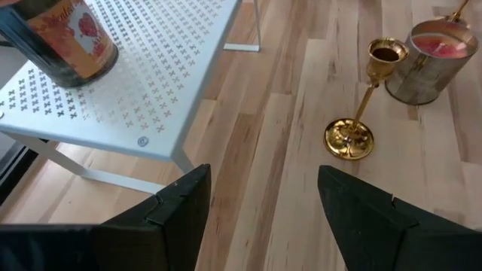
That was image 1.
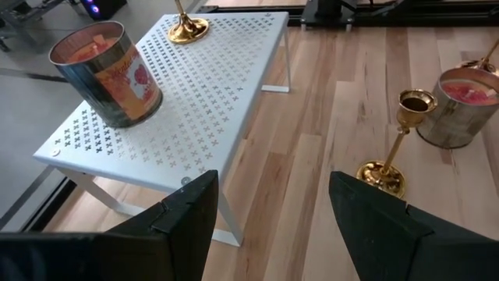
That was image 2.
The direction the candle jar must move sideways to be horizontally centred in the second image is right.
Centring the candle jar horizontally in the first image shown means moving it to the left.
